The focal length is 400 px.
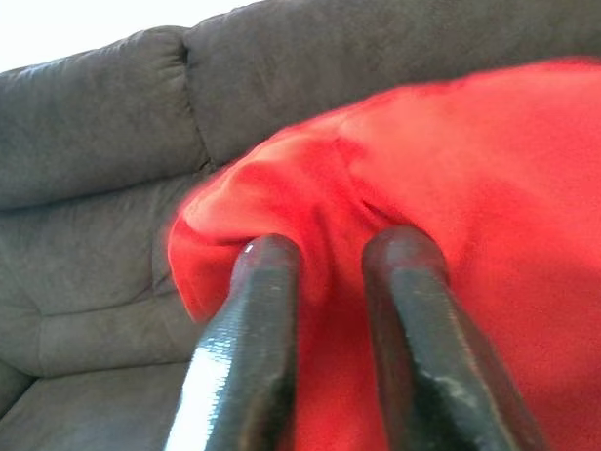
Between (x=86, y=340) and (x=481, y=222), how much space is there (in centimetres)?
75.0

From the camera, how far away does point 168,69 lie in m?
0.557

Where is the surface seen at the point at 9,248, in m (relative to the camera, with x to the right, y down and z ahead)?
(-0.507, 0.040, 0.684)

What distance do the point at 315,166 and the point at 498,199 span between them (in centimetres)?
4.9

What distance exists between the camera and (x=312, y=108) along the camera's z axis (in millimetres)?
505

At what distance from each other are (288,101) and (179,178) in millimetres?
225

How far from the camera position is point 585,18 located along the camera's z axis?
1.385 feet

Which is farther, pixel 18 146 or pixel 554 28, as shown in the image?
pixel 18 146

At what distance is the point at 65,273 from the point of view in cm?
66.8

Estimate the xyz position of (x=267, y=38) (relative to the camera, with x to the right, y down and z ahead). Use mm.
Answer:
(-41, -235, 493)

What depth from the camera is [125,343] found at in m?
0.671

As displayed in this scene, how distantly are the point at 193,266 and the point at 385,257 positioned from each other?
0.065 meters

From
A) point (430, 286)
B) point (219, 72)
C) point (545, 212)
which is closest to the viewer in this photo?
point (430, 286)

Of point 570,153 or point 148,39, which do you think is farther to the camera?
point 148,39

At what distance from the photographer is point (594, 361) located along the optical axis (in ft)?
0.265

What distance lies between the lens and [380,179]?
104 mm

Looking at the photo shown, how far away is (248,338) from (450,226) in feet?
0.193

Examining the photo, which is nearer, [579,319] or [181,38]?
[579,319]

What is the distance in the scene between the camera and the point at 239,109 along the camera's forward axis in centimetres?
53.3

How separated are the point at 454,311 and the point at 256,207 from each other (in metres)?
0.061

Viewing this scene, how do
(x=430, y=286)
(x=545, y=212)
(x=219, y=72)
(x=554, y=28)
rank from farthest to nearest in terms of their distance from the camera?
(x=219, y=72) → (x=554, y=28) → (x=545, y=212) → (x=430, y=286)

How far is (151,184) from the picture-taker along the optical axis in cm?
62.9

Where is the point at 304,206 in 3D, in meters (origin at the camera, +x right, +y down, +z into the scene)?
(0.001, -0.005, 0.110)
